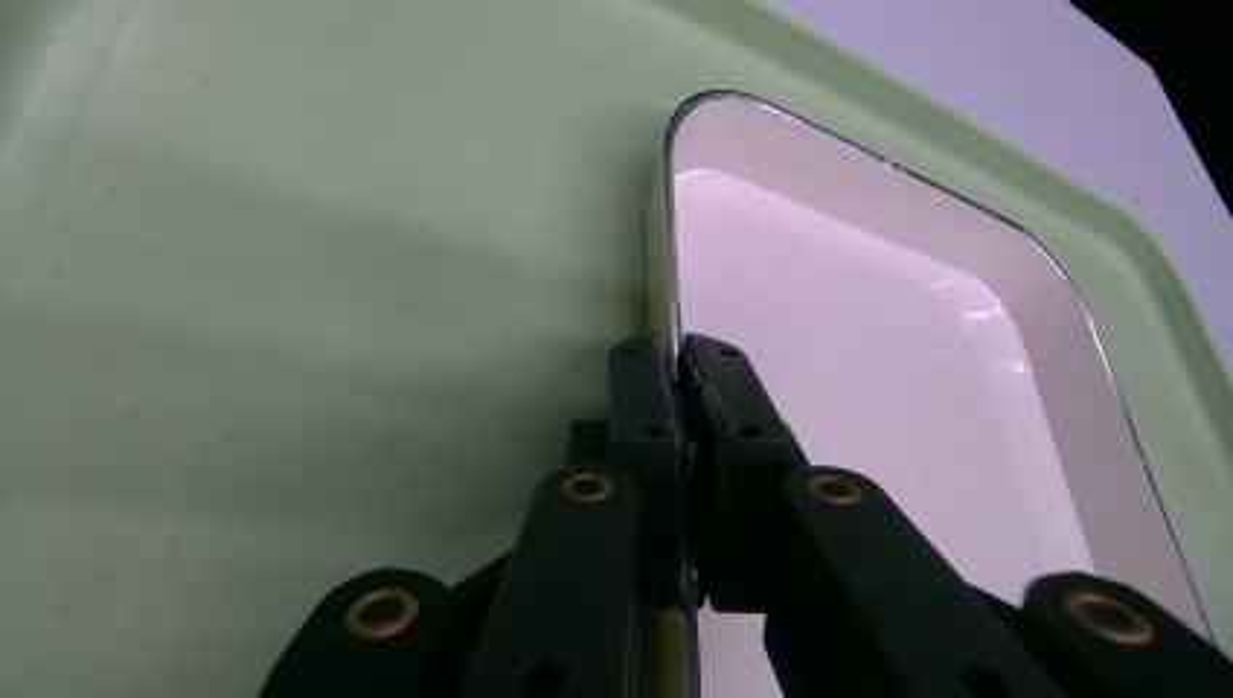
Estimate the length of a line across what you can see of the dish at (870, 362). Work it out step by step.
Physical size ≈ 15.8 cm
Edges: (668, 156), (1172, 539)
Size in pixels = √((1172 − 668)² + (539 − 156)²) = 633 px
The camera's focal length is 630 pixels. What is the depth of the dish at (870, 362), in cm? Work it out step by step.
Distance = focal length × physical size / size in pixels = 630 × 15.8 / 633 = 15.7 cm
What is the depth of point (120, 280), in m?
0.085
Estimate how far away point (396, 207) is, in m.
0.110
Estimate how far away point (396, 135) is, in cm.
11.6
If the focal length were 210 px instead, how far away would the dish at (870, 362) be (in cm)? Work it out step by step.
Distance = focal length × physical size / size in pixels = 210 × 15.8 / 633 = 5.2 cm
